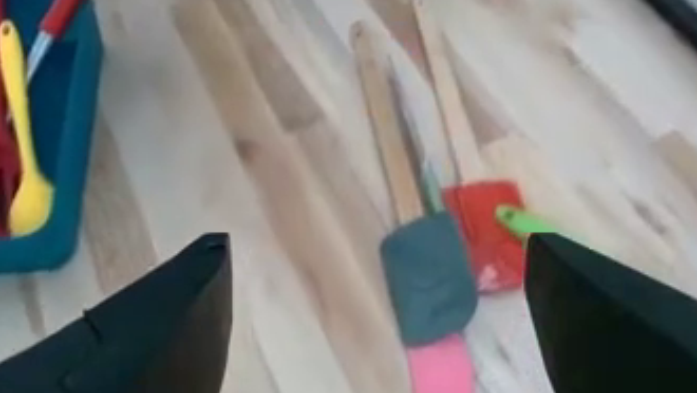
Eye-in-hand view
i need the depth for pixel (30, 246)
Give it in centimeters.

Approximately 46.1 cm.

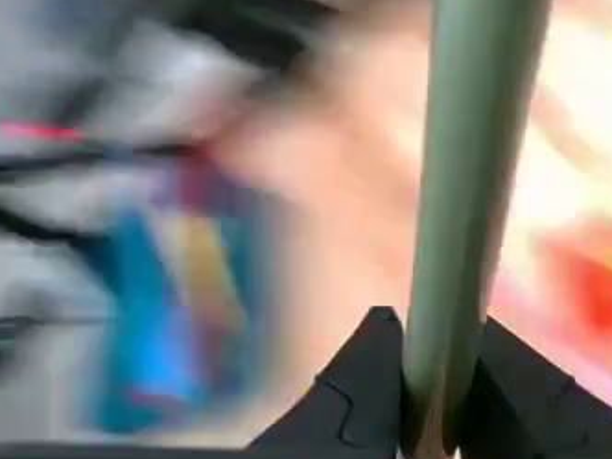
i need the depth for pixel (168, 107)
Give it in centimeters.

Approximately 93.2 cm.

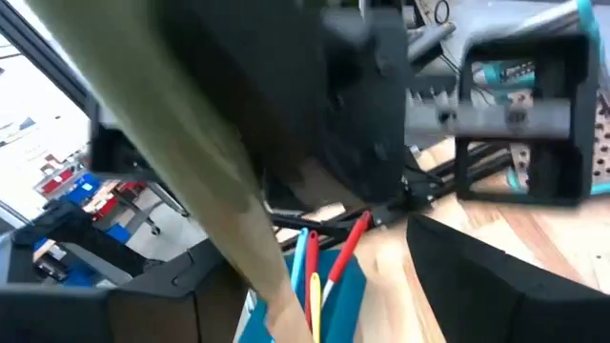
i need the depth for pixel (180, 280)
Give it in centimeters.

Approximately 6.0 cm.

